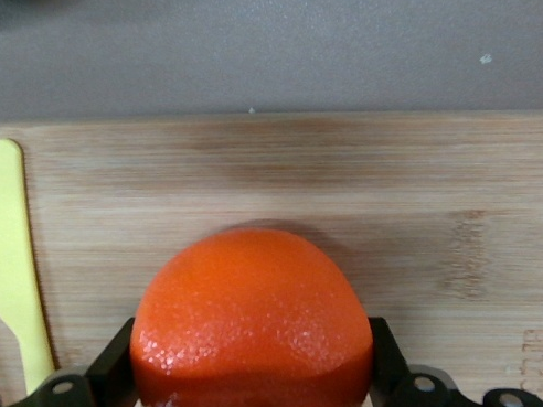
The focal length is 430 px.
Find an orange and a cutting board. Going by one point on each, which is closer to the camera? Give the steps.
Orange: pixel (252, 334), depth ≈ 11.4 cm
Cutting board: pixel (470, 226), depth ≈ 15.9 cm
Comparison: 11.4 < 15.9
Closer: orange
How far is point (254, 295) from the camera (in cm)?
11.9
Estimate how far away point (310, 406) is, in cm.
11.4
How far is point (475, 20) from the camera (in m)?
0.153
